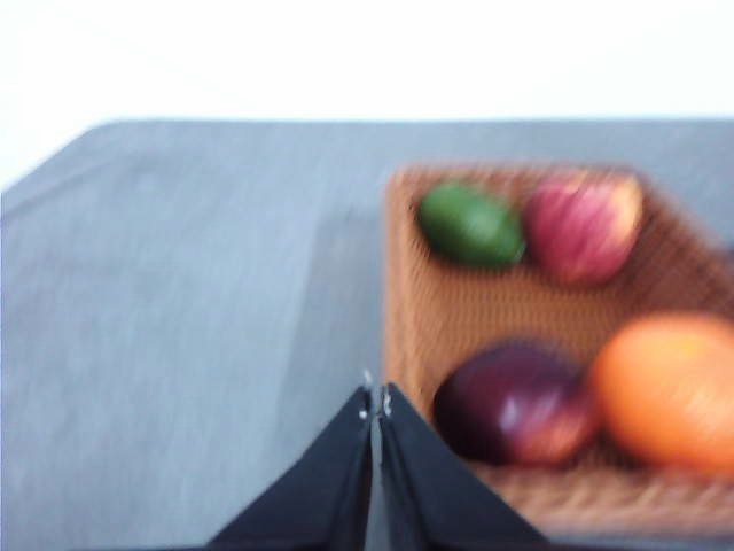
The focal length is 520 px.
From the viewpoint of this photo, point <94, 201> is 0.50 m away.
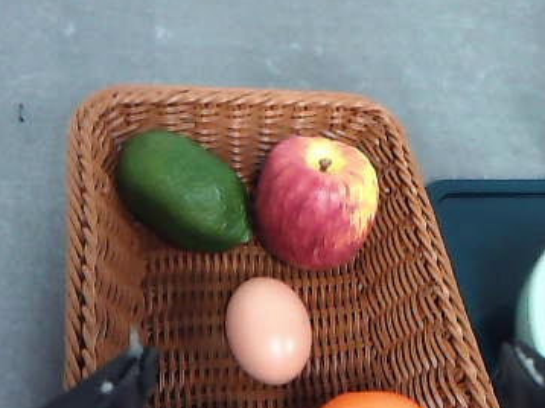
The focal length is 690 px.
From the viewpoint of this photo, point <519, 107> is 0.56 m away.
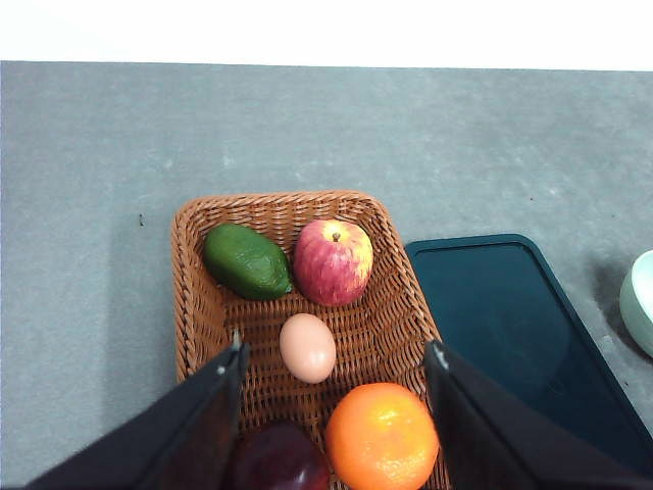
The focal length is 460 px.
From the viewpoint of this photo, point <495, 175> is 0.61 m away.
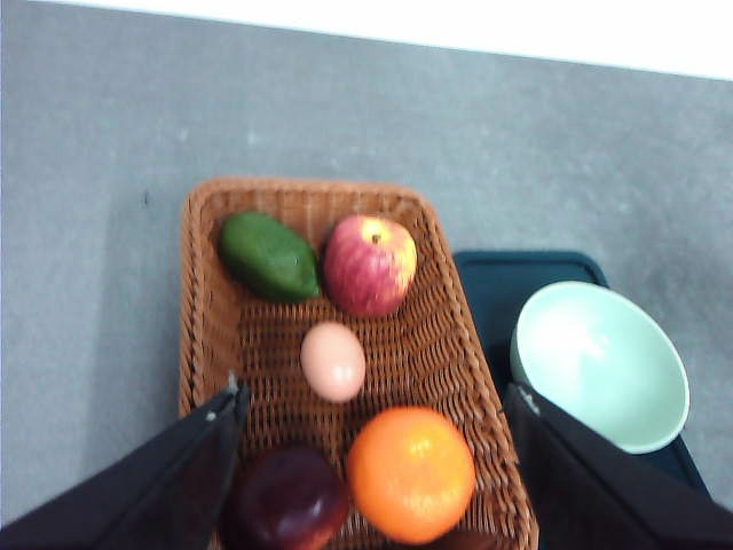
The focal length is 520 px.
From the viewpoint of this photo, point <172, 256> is 0.42 m away.
